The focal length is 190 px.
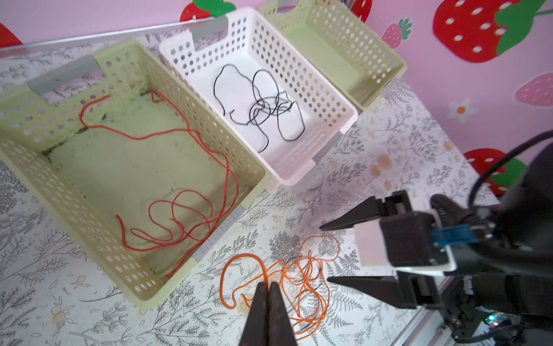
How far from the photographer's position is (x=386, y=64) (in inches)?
18.17

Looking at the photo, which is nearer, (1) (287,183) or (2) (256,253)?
(1) (287,183)

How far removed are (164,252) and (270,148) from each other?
0.242 meters

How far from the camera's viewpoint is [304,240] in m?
0.341

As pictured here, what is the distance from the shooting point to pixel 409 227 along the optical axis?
4.84 inches

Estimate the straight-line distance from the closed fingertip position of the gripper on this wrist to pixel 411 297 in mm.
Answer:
157

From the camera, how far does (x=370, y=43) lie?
46.0 cm

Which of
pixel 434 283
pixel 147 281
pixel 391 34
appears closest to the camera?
pixel 434 283

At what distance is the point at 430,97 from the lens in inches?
22.67

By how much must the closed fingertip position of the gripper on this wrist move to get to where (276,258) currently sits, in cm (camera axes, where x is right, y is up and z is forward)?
(1.5, -6.9, 22.7)

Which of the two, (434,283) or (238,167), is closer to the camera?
(434,283)

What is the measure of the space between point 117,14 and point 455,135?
0.885 metres

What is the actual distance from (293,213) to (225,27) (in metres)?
0.349

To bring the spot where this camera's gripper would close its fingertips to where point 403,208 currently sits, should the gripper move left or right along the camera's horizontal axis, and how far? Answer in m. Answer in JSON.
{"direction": "right", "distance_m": 0.139}

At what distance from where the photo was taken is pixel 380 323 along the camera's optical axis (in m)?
0.327

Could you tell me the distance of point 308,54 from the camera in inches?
19.41

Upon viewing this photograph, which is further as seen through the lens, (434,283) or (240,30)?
(240,30)

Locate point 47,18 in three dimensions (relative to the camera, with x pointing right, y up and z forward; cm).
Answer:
(-39.2, 27.3, 34.4)

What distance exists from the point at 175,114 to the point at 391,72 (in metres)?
0.496

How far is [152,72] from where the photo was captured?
31.7 cm

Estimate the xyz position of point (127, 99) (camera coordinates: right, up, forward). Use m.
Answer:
(-0.248, 0.135, 0.340)

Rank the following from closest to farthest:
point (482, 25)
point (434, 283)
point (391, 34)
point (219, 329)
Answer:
point (434, 283) < point (219, 329) < point (482, 25) < point (391, 34)

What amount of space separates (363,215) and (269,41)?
0.365 m

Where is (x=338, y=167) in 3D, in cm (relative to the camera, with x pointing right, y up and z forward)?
(14.9, 2.7, 40.7)

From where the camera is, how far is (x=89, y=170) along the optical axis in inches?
11.60

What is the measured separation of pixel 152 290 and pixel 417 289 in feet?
0.933

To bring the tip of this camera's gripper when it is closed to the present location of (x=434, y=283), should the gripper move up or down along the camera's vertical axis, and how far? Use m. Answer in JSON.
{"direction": "down", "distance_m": 0.033}
